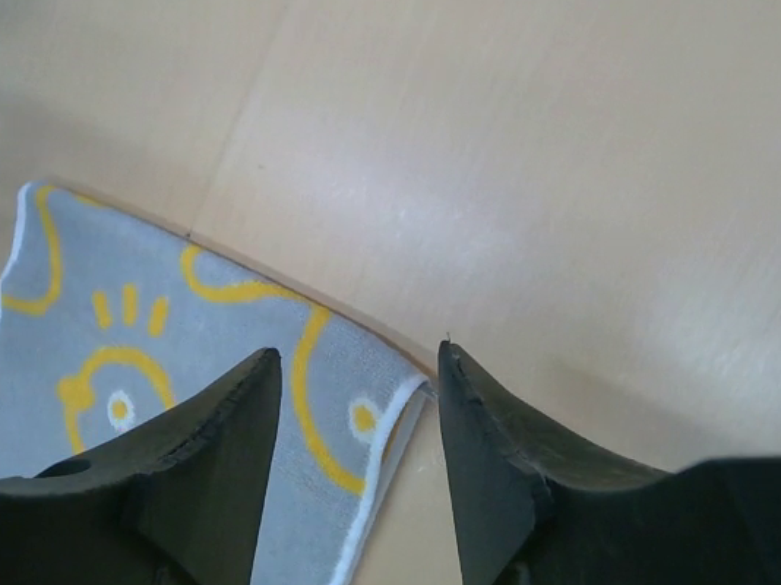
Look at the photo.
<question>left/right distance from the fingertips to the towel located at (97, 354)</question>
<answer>0.138m left.</answer>
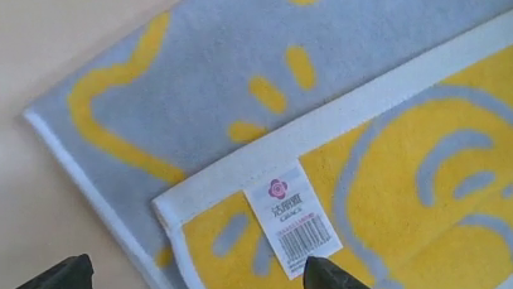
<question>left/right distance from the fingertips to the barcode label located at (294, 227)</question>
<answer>0.043m right.</answer>
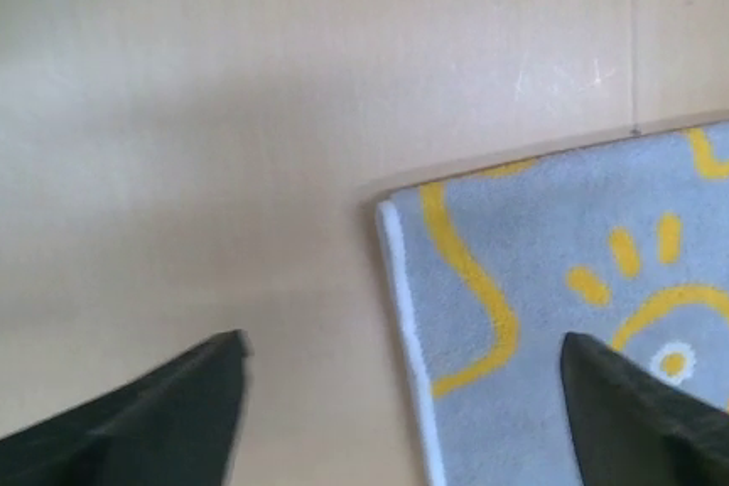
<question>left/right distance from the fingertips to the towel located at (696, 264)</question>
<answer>0.114m right.</answer>
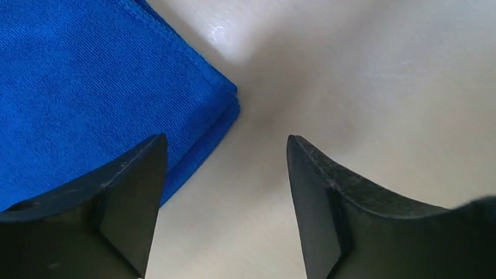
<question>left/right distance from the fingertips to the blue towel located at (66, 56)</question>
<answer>0.086m left.</answer>
